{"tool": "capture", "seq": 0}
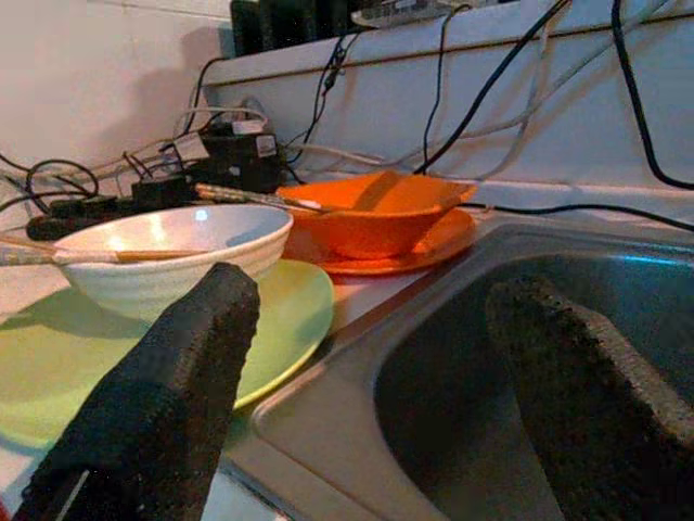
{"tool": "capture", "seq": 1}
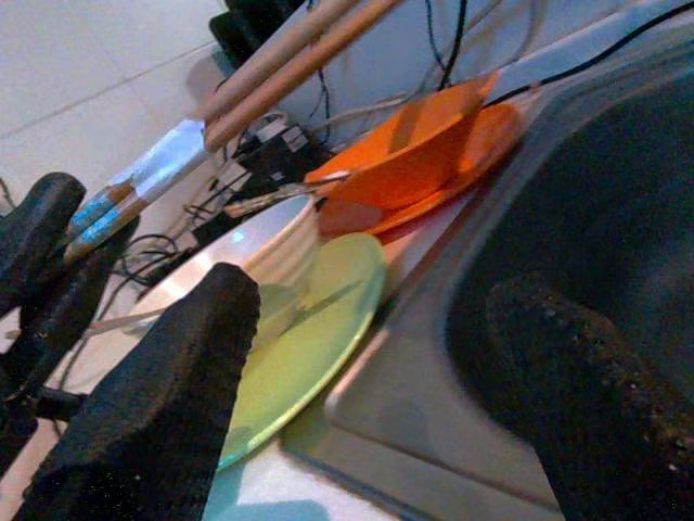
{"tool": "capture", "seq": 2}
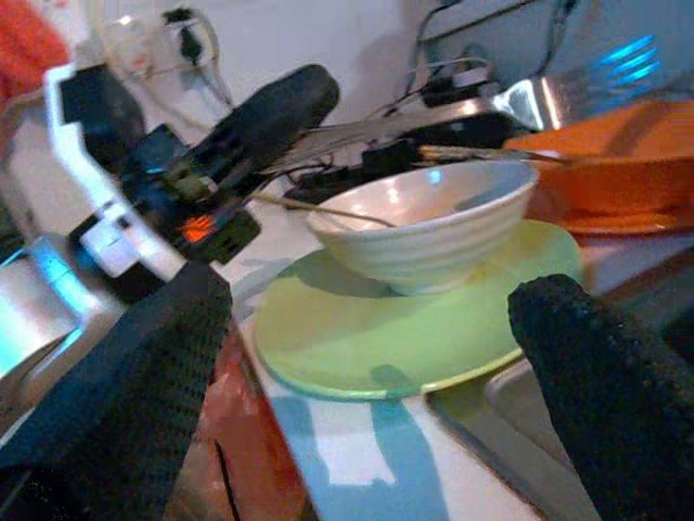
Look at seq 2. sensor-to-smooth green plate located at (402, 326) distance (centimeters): 25.9
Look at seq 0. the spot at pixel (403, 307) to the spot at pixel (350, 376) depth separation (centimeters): 7.8
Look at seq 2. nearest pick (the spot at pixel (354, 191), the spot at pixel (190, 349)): spot at pixel (190, 349)
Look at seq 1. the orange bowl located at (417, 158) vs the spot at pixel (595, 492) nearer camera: spot at pixel (595, 492)
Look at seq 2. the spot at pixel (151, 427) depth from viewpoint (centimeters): 6.6
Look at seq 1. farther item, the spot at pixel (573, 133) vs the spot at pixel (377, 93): spot at pixel (377, 93)
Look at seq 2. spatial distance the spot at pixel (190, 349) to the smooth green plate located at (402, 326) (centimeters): 19.2
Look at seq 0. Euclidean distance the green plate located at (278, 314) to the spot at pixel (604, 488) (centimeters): 25.0
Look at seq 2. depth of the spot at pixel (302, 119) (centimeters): 19.4
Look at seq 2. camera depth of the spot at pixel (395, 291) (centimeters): 29.4
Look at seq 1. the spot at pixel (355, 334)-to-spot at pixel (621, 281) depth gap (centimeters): 11.7
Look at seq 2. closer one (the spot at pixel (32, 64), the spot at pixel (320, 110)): spot at pixel (320, 110)
